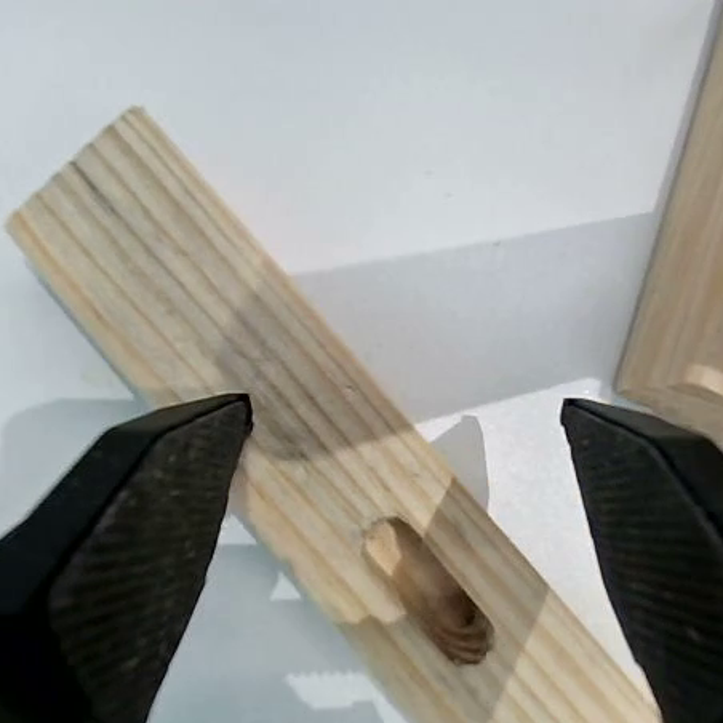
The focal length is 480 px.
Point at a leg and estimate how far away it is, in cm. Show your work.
Pixel: (202, 288)
Edges: (269, 549), (412, 426)
Size in pixels = √((412 - 269)² + (549 - 426)²) = 189 px
Actual size ≈ 4.0 cm
Distance = focal length × actual size / size in pixels = 480 × 4.0 / 189 = 10.2 cm
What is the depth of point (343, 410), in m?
0.11
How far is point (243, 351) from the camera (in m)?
0.11
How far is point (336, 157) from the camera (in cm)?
13.6
